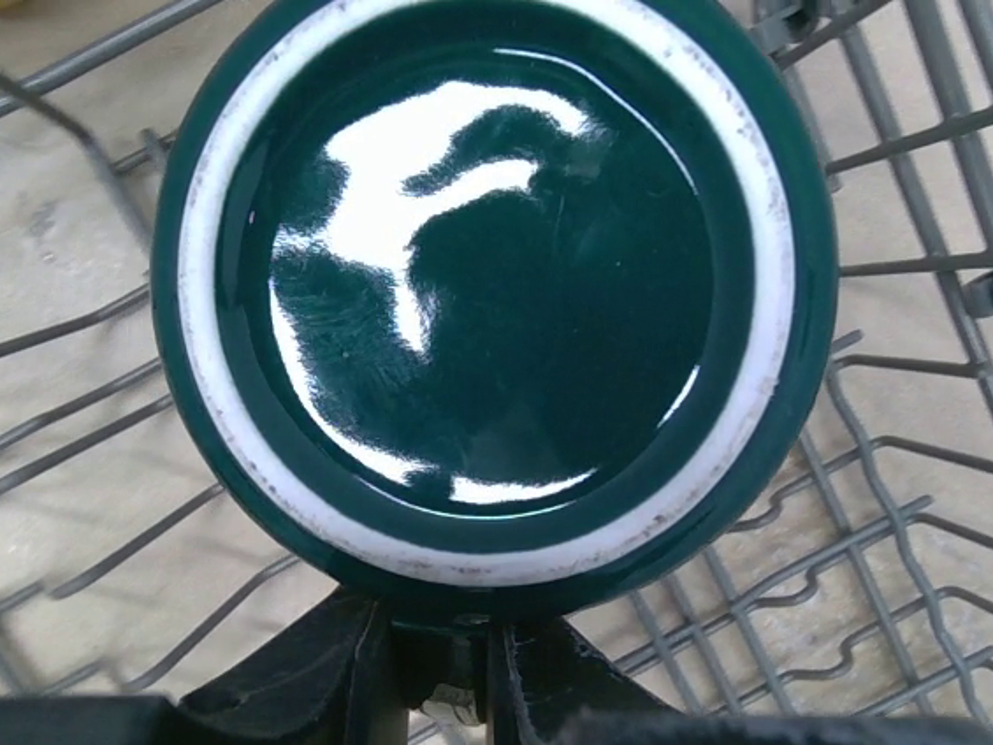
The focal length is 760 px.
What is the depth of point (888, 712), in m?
0.256
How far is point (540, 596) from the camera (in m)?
0.098
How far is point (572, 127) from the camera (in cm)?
9.8
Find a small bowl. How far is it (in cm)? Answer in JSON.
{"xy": [498, 241], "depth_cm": 10.0}
